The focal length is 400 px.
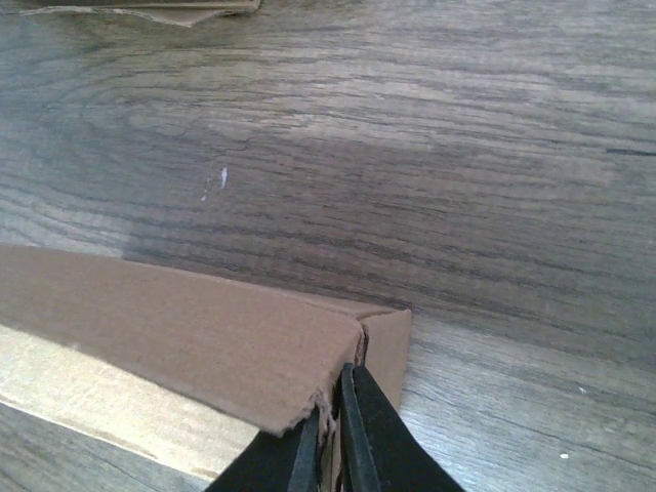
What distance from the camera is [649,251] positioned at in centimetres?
16.0

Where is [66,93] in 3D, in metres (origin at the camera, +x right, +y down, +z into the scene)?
(-0.185, -0.108, 0.281)

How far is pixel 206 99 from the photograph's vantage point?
241 millimetres

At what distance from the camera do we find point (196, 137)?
24.0cm

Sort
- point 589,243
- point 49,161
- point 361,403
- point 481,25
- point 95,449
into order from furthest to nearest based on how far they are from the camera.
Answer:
point 49,161
point 95,449
point 481,25
point 589,243
point 361,403

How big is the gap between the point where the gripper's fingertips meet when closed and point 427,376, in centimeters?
10.2

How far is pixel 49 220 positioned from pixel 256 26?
7.51 inches

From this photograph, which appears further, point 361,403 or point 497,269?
point 497,269

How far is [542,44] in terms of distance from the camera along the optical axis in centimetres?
18.2

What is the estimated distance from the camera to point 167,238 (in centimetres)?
23.8

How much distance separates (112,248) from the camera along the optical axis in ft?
0.825

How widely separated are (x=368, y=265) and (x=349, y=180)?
0.147 feet

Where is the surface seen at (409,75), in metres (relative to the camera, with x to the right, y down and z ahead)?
(0.042, -0.086, 0.201)

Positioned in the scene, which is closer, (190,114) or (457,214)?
(457,214)

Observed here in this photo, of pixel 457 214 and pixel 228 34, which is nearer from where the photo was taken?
pixel 457 214

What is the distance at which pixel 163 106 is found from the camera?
0.824ft

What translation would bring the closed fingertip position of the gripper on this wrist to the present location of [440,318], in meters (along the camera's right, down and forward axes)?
(0.051, -0.001, 0.088)

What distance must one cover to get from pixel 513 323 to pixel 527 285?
0.018 meters

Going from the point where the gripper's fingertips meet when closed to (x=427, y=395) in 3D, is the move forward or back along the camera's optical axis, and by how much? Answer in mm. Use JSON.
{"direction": "forward", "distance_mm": 87}

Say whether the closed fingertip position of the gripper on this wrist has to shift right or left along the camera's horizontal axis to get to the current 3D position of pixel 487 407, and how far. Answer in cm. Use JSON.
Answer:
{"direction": "right", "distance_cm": 6.9}

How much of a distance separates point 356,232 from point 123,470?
0.194m

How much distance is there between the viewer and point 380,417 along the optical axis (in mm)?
66

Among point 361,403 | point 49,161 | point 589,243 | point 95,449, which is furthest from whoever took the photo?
point 49,161

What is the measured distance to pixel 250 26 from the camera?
237 mm

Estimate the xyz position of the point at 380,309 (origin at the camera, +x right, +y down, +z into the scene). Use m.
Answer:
(0.025, 0.029, 0.183)

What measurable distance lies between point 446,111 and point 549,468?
0.164m

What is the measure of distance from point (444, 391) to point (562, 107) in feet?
0.452
